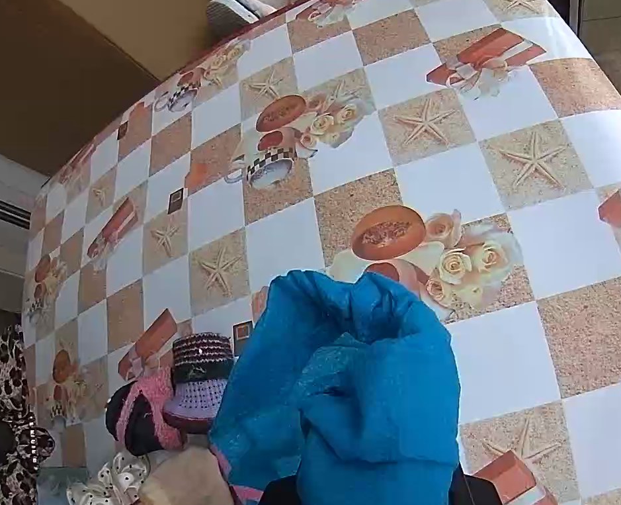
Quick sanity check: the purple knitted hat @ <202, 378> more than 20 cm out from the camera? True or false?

True.

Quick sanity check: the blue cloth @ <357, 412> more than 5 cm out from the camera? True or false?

True.

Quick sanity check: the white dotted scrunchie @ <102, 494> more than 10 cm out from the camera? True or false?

True.

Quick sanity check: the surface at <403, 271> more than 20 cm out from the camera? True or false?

True.

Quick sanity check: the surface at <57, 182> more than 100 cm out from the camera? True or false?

False.

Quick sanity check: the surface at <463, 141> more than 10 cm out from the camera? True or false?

True.

